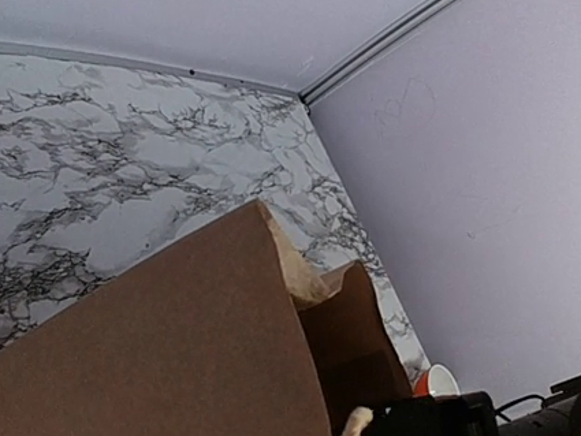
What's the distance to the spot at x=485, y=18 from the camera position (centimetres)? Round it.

About 82 cm.

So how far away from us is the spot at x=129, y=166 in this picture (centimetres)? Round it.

About 57 cm.

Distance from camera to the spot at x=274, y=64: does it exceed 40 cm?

Yes.

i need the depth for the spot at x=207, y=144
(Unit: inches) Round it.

About 28 in.

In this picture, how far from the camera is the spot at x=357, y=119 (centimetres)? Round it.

About 101 cm.

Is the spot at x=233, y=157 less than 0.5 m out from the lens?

No.

